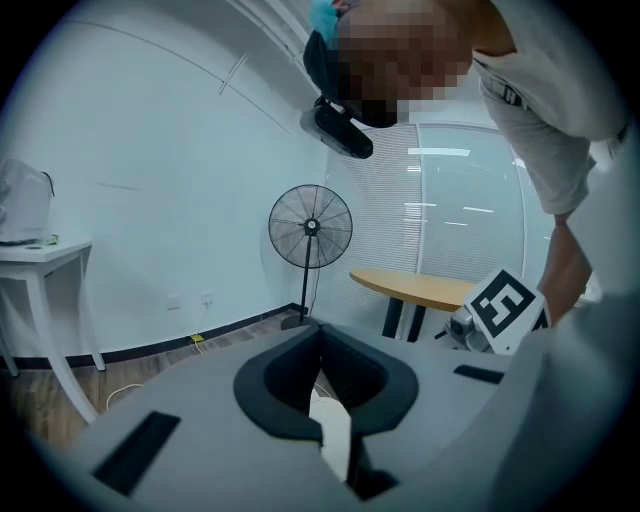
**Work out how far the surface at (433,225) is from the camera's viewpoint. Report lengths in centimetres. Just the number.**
127.4

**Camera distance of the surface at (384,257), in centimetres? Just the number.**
150.7

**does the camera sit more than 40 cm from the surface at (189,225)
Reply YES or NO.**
YES

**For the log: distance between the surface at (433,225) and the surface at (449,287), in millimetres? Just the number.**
869

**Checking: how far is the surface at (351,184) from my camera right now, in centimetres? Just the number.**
168.6

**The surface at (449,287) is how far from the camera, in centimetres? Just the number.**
66.2

